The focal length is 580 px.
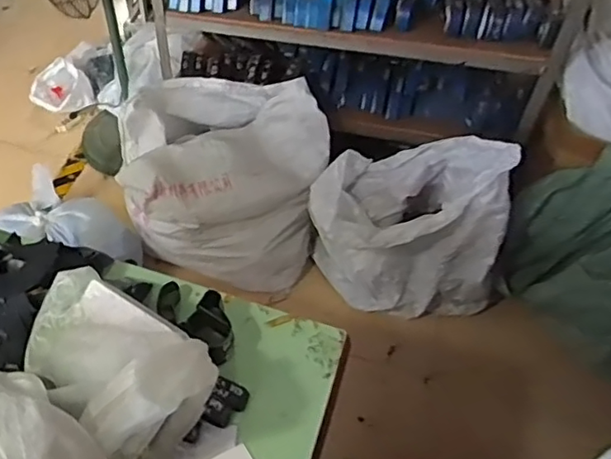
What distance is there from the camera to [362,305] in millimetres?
1908

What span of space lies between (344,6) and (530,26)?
0.439m

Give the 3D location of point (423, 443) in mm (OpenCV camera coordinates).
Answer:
(313, 597, 1738)

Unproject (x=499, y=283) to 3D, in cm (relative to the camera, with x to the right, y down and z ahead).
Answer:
(52.9, 15.0, 179.8)

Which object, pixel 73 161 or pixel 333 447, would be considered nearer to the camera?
pixel 333 447

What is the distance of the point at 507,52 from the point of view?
1.577 metres

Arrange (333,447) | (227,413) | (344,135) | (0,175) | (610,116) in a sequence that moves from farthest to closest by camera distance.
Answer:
(0,175) → (344,135) → (333,447) → (610,116) → (227,413)

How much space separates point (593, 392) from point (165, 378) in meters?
1.429

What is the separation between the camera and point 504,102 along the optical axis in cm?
172.9

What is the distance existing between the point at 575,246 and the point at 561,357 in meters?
0.340

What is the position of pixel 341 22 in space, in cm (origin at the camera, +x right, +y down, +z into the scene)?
(8.5, -55.3, 158.8)

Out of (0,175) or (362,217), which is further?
(0,175)

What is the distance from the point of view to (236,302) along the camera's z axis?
101.0 centimetres

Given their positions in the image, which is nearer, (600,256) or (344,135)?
(600,256)

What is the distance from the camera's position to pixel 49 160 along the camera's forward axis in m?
2.213

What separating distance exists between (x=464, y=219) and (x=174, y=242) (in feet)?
2.677

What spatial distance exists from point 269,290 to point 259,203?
305mm

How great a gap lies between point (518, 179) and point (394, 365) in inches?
24.81

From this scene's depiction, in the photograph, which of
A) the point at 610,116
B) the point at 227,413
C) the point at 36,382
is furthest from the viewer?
the point at 610,116

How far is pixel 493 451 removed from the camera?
1.758 metres

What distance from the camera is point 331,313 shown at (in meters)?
1.875

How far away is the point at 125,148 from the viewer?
172.4cm

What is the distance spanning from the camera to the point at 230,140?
1.716 m
